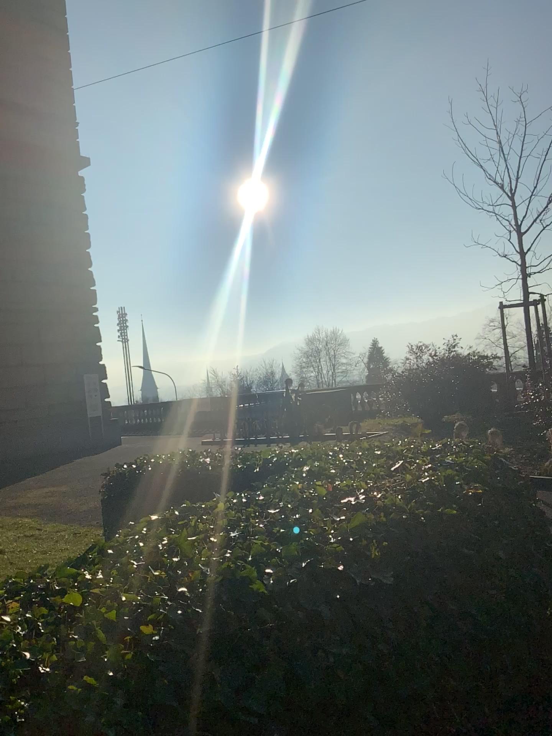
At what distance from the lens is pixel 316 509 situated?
2.05 metres

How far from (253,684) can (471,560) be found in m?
1.18

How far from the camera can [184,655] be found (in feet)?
4.01

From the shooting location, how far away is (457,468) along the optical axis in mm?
2775

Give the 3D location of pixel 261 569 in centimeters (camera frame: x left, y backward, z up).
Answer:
(3, -161, -55)

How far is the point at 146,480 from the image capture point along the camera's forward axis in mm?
4578

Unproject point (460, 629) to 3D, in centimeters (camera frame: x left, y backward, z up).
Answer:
(-57, -187, -83)

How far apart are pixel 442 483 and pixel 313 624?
1203 mm

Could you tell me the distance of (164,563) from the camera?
5.37 feet

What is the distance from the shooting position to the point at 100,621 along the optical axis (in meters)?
1.25

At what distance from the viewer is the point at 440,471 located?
106 inches

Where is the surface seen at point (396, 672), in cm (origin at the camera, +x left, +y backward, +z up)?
(-33, -164, -84)

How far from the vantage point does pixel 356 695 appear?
1.45m

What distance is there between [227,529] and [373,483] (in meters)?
0.72

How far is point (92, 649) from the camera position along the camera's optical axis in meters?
1.17
